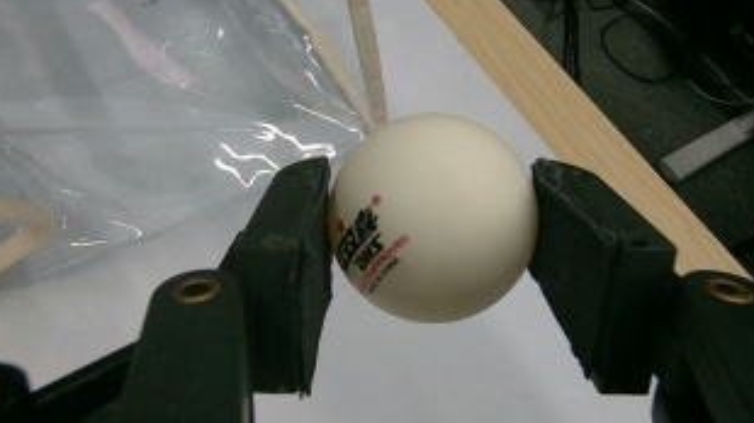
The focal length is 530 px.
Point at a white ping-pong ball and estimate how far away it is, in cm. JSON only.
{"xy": [434, 198], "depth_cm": 8.1}
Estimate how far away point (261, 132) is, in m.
0.328
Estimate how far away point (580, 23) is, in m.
1.597
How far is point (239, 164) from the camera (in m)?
0.312
